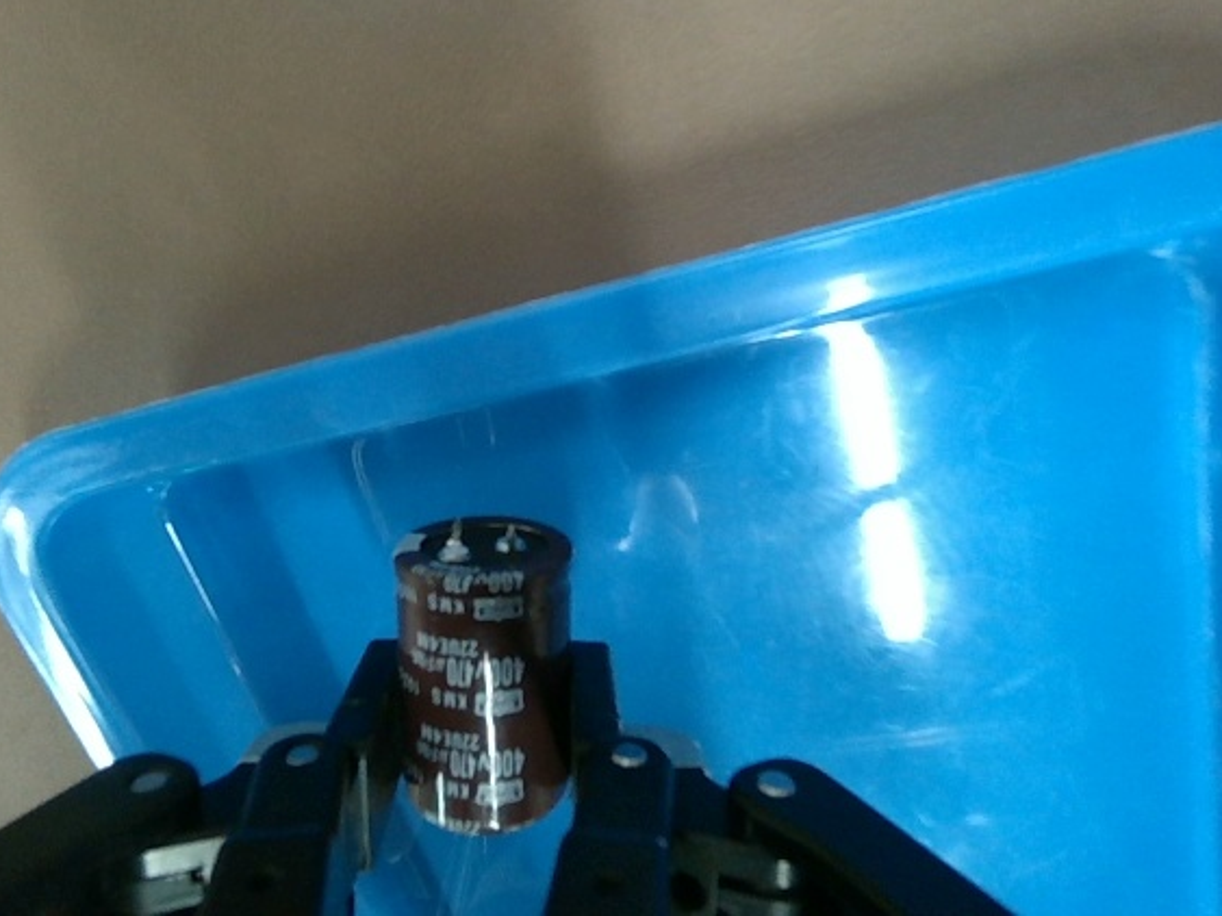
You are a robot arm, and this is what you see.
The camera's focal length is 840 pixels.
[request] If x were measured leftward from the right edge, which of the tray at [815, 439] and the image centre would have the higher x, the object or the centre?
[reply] the centre
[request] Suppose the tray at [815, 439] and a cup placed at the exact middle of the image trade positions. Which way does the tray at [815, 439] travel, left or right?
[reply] left
